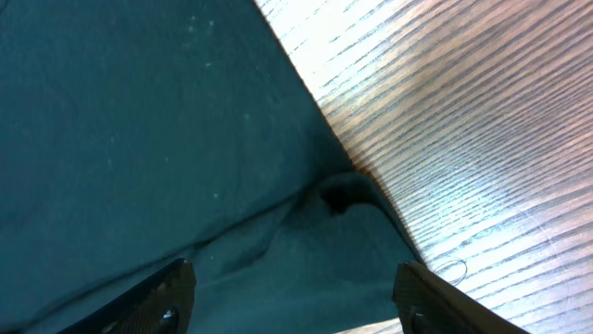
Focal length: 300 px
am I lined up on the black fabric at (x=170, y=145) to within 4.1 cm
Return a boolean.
false
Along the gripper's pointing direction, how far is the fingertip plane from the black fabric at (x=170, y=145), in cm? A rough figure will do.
13 cm
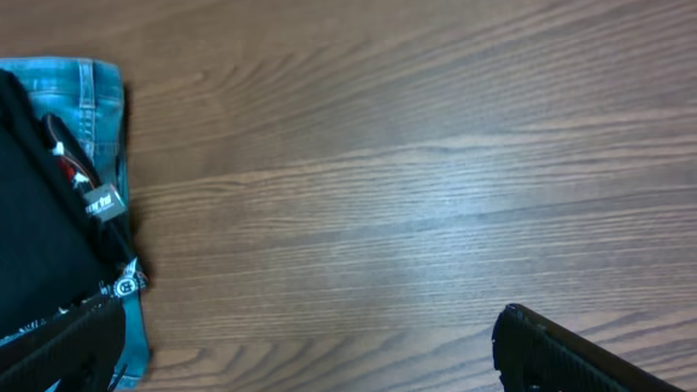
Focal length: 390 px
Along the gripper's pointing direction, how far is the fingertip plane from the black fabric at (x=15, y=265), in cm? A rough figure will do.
16 cm
